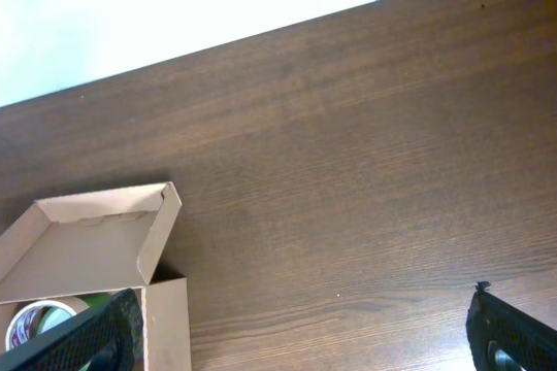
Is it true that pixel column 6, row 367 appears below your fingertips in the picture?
Yes.
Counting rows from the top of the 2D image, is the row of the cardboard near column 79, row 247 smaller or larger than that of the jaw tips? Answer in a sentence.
The row number is smaller for the cardboard near column 79, row 247.
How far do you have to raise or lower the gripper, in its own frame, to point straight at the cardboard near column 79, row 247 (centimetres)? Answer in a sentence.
It's 17.7 cm down.
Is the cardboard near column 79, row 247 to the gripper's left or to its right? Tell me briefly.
left
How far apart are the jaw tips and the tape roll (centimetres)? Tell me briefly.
41.1 cm from the fingertips.
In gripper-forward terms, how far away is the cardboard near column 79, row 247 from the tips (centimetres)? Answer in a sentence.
I'd say 27.5 cm.
